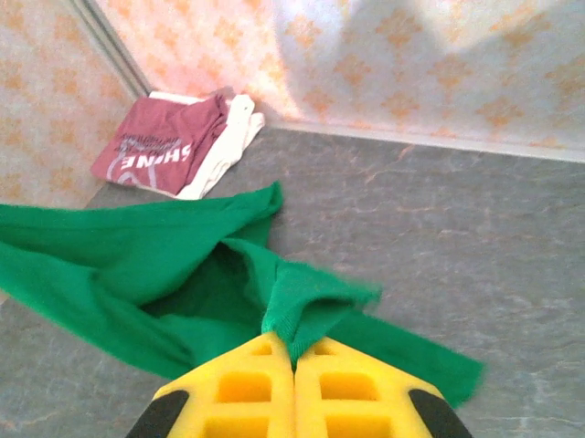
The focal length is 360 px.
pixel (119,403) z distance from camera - 43.6 centimetres.
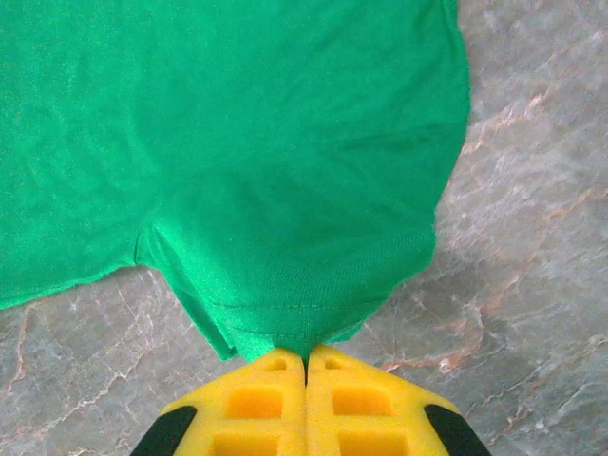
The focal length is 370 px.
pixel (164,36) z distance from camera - 24.6 centimetres.
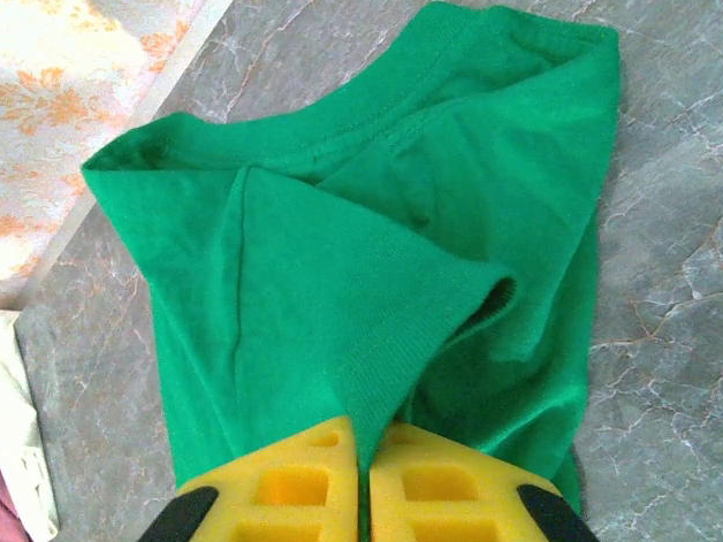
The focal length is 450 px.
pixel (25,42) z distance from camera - 24.1 centimetres.
